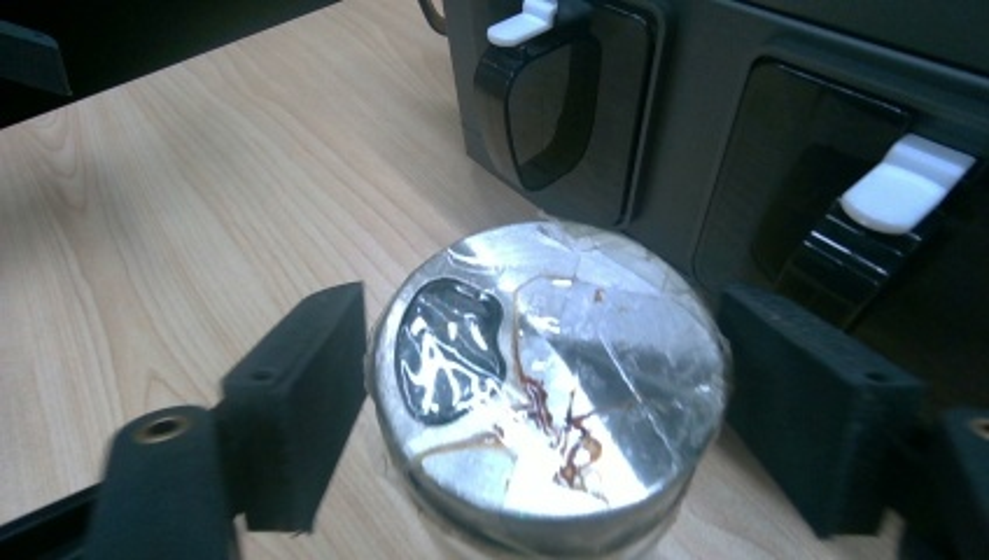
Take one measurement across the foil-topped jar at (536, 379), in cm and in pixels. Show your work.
Actual span ≈ 5.2 cm
Opposite edges: (385, 309), (700, 456)
Apparent span = √((700 - 385)² + (456 - 309)²) = 348 px
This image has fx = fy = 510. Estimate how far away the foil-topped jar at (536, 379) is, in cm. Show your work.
Depth = focal length × actual span / apparent span = 510 × 5.2 / 348 = 7.6 cm
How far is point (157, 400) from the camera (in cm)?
23.7
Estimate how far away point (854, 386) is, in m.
0.064
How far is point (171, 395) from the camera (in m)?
0.237
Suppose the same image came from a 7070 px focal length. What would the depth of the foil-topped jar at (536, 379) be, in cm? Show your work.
Depth = focal length × actual span / apparent span = 7070 × 5.2 / 348 = 105.6 cm
